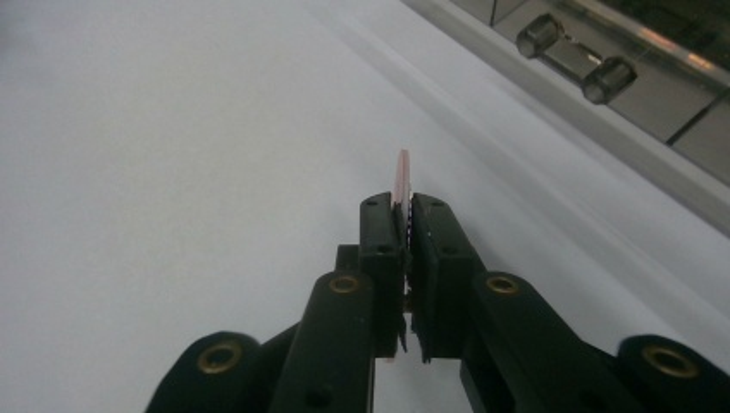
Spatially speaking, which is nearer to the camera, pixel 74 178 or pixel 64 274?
pixel 64 274

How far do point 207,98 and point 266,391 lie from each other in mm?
170

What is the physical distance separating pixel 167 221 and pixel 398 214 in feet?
0.382

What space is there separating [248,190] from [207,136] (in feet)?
0.130

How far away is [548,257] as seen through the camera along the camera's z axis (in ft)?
0.450

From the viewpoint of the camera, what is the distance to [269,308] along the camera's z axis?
0.468ft

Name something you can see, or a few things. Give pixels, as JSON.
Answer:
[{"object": "pink card", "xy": [400, 178]}]

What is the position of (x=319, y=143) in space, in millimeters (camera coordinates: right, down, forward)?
(-20, -28, 171)

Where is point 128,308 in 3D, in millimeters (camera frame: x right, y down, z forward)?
(-95, 42, 150)

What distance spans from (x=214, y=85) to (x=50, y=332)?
13.2cm

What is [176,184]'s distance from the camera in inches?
6.76

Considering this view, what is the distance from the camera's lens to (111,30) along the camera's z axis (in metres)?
0.224

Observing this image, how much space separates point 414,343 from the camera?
0.126m

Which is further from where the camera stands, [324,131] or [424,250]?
[324,131]

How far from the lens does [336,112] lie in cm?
17.7

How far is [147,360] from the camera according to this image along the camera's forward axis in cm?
14.0

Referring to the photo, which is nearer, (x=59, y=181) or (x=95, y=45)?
(x=59, y=181)

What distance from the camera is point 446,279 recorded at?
7.4 cm
